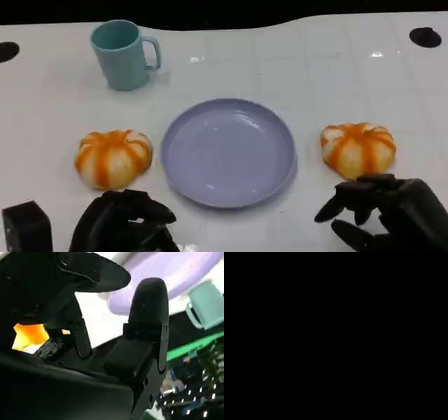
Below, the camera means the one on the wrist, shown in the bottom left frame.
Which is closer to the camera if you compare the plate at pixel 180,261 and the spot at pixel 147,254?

the spot at pixel 147,254

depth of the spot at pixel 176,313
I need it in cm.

roughly 98.5 centimetres

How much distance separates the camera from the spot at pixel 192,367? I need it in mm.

roughly 4080 millimetres

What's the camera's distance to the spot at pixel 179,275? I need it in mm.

roughly 365 millimetres

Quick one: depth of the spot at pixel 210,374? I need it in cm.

roughly 419.1 centimetres

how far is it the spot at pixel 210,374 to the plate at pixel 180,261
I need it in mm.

roughly 4407 millimetres

